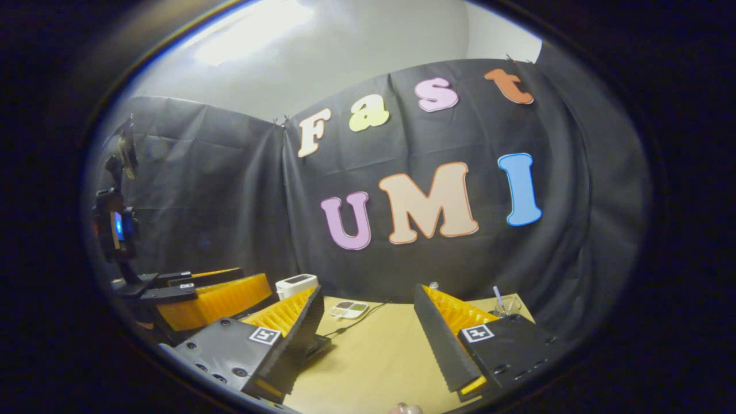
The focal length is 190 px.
How far from the camera would you say the toaster at pixel column 295, row 284 is? Tell me briefly. Maybe 29.0 inches.
what depth is the straw at pixel column 497, row 293 at
Tell me briefly. The straw at pixel column 497, row 293 sits about 17.7 inches away.
What's the straight distance from the toaster at pixel column 295, row 284 over to the surface at column 378, row 287? Tell me briefly. About 15.4 inches.
Quick check: how far is the straw at pixel column 497, row 293 from the divided snack dish at pixel column 348, row 309? Tell me briefly. Approximately 24.3 inches.
In this photo, does the surface at column 284, row 146 lie less than 80 inches from the point the shot was taken from? yep
Ranking the surface at column 374, row 111 and the surface at column 278, row 95 by distance from the camera, which comes out farther? Tell me briefly. The surface at column 278, row 95, by depth.
How far is the surface at column 503, row 319 from the surface at column 278, row 215? Tell me briefly. Just about 44.8 inches.
